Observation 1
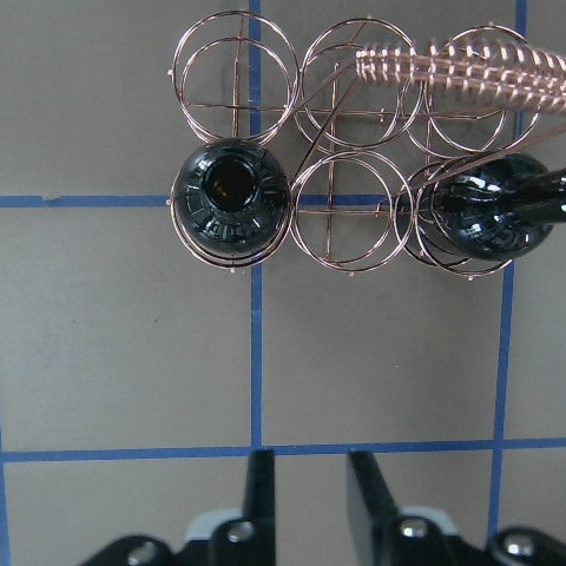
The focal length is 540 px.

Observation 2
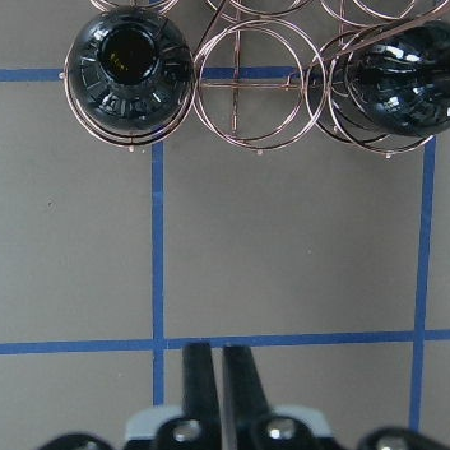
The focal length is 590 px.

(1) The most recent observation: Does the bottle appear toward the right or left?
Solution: left
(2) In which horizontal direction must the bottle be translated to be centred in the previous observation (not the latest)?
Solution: left
